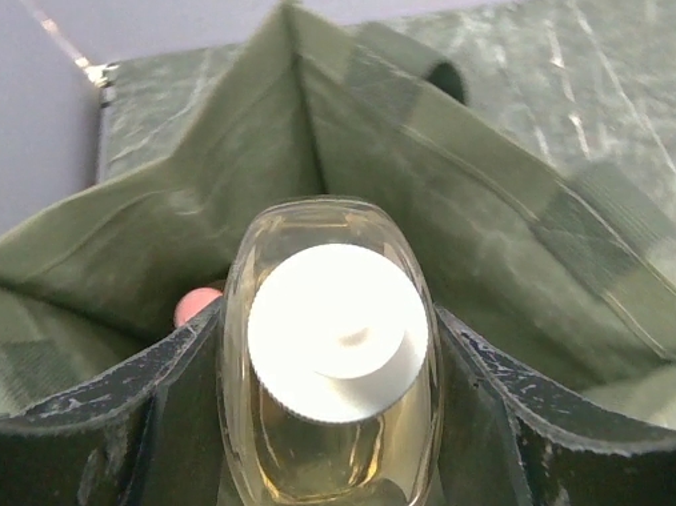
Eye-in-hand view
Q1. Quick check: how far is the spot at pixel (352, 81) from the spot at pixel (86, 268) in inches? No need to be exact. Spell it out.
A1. six inches

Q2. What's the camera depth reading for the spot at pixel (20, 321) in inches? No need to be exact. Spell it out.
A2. nine inches

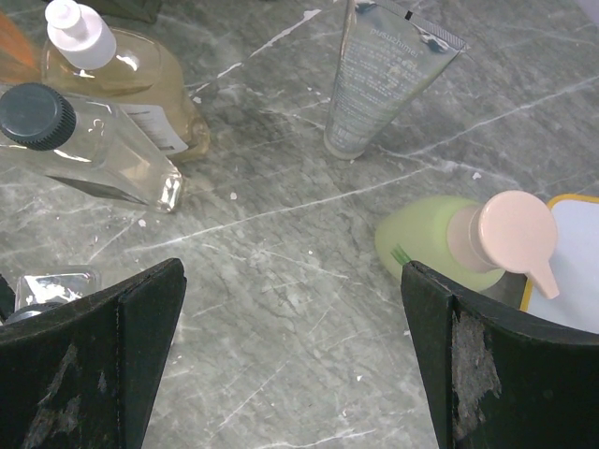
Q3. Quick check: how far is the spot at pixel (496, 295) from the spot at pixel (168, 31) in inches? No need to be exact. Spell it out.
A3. eighteen inches

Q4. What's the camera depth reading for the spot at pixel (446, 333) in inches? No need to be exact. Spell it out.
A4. four inches

